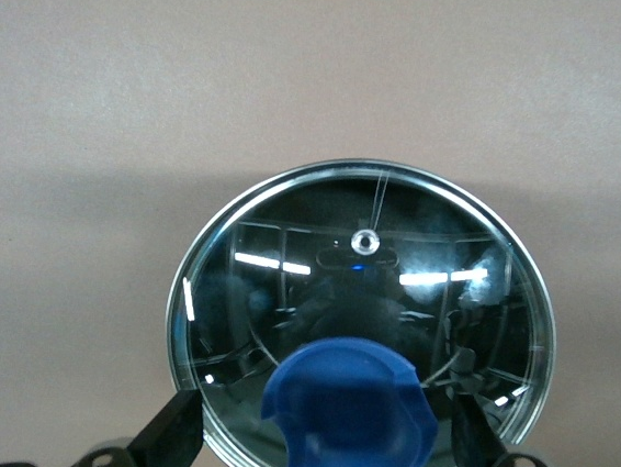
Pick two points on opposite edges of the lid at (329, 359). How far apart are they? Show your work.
Actual size: about 16.9 cm
Endpoints: (217, 453), (498, 219)
Size in the image = sqrt((498 - 217)^2 + (453 - 219)^2) = 366 px
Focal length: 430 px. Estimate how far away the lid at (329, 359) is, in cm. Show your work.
Distance = focal length * actual size / size in the image = 430 * 16.9 / 366 = 19.9 cm
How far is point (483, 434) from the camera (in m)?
0.120
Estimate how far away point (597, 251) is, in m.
0.255
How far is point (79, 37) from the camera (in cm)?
24.4
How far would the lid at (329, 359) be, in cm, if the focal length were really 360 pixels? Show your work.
Distance = focal length * actual size / size in the image = 360 * 16.9 / 366 = 16.6 cm
